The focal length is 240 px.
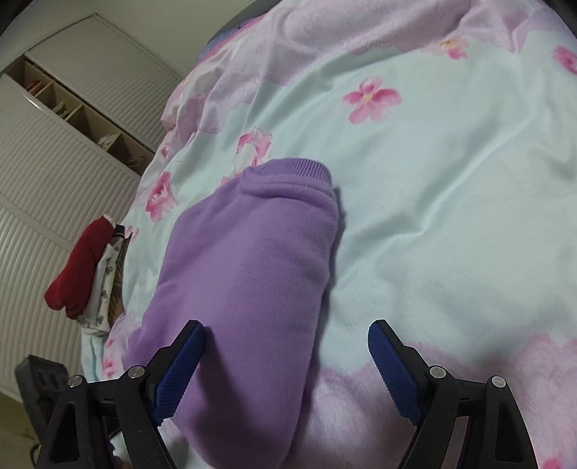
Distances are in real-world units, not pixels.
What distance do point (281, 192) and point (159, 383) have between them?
4.92 inches

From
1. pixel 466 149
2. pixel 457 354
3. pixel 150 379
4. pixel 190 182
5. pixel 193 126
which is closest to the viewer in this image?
pixel 150 379

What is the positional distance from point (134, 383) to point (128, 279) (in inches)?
17.69

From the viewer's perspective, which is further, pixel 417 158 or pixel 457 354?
pixel 417 158

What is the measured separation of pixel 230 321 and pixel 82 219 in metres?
1.478

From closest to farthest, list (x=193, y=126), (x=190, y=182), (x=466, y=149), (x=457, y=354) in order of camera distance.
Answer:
(x=457, y=354) < (x=466, y=149) < (x=190, y=182) < (x=193, y=126)

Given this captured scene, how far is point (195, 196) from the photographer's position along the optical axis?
0.304 meters

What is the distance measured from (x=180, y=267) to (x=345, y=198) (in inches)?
5.64

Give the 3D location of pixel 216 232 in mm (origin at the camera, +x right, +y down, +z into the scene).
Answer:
(-55, -2, 181)

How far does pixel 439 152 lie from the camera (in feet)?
0.400

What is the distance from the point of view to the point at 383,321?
0.100 metres

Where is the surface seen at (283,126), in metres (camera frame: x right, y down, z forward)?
(-0.005, -0.109, 0.226)

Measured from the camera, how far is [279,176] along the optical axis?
0.516ft

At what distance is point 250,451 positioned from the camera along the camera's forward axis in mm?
84

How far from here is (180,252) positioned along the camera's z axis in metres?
0.194

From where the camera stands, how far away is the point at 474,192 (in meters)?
0.104

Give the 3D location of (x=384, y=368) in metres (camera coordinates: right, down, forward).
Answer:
(0.041, 0.055, 0.084)

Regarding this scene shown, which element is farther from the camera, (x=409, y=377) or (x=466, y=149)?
(x=466, y=149)

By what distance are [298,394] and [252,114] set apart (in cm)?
27.1

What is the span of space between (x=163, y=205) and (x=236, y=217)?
8.55 inches

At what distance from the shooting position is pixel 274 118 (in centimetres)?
23.4

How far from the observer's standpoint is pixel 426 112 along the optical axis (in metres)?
0.133

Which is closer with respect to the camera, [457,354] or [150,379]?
[150,379]
